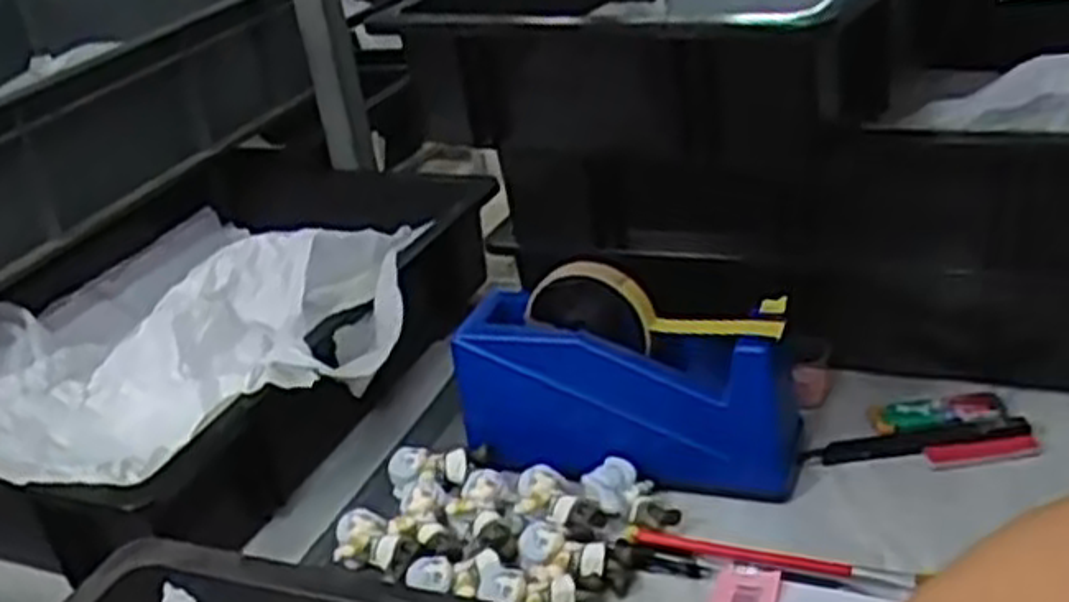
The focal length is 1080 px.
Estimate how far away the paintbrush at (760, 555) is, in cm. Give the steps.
Edges: (626, 535), (917, 585)
Physical size across the line of sight: about 15.8 cm
Size in the image = sqrt((917 - 626)^2 + (585 - 535)^2) = 295 px
Depth = focal length * physical size / size in the image = 1080 * 15.8 / 295 = 57.8 cm
